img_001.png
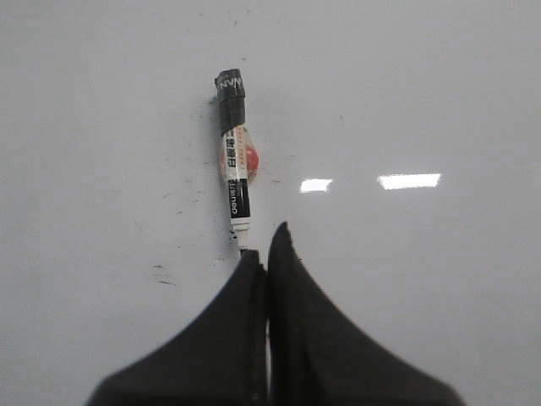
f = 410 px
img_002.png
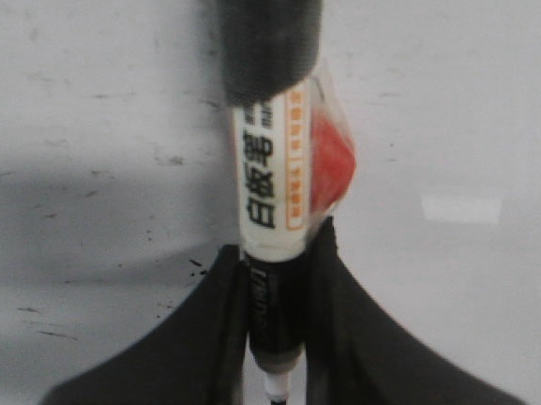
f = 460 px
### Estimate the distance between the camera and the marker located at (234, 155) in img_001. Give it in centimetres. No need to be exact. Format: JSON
{"answer_cm": 29}

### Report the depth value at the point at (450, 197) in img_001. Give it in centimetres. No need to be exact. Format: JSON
{"answer_cm": 32}

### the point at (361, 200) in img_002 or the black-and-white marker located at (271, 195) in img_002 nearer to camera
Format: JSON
{"answer": "black-and-white marker located at (271, 195) in img_002"}

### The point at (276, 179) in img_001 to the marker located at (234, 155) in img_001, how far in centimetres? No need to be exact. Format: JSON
{"answer_cm": 4}

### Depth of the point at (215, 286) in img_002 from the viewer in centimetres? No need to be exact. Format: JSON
{"answer_cm": 10}

